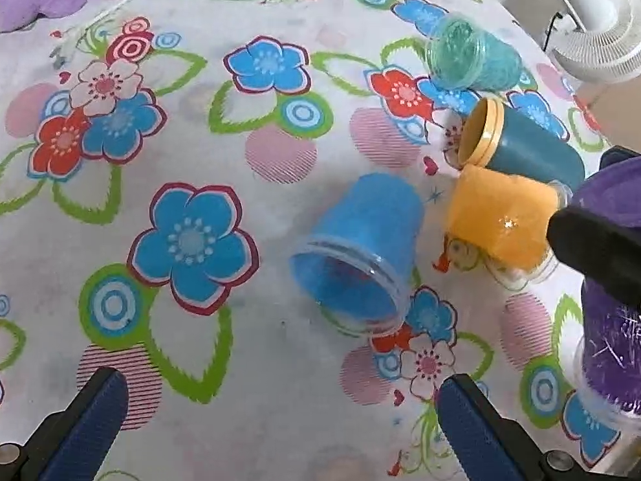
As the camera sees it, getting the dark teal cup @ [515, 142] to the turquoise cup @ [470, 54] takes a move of 1 cm left, 9 cm up and 3 cm forward.
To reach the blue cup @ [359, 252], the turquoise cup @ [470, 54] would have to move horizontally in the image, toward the left.
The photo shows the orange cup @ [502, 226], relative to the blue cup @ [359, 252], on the right.
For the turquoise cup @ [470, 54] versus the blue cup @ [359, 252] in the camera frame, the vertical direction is up.
